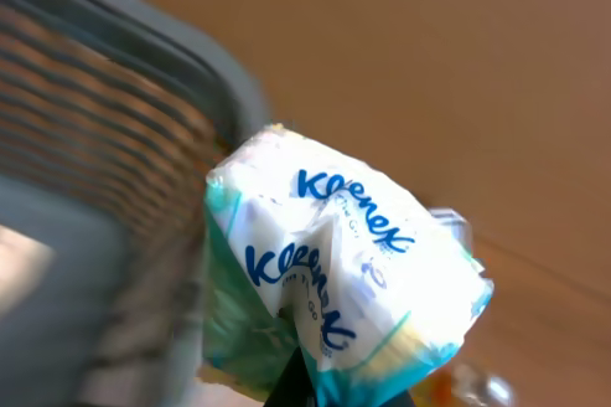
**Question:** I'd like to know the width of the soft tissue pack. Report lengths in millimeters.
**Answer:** 57 mm

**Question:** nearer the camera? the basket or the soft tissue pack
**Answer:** The soft tissue pack

